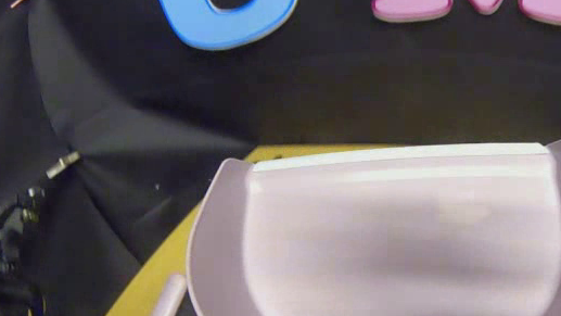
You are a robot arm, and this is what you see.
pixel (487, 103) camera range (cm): 39.9
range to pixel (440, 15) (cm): 36.4
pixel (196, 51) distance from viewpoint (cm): 60.6
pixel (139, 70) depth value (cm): 71.6
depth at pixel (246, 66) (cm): 57.2
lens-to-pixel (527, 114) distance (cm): 37.2
